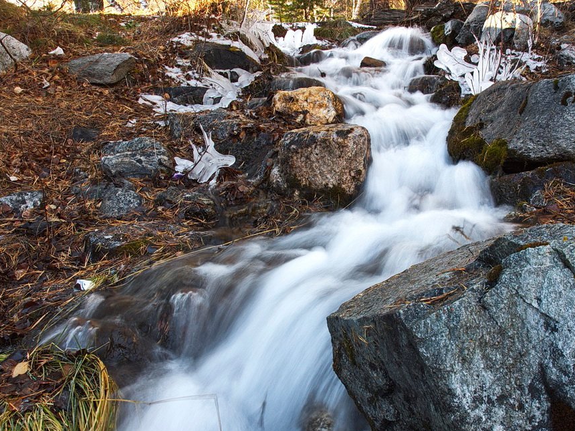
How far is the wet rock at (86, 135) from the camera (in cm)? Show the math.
Edge pixels: (72, 134), (98, 134)
Real size ≈ 34.0 cm
Apparent size = 98 − 72 = 26 px
Focal length ≈ 430 px
Depth = focal length × real size / apparent size = 430 × 34.0 / 26 = 562.3 cm
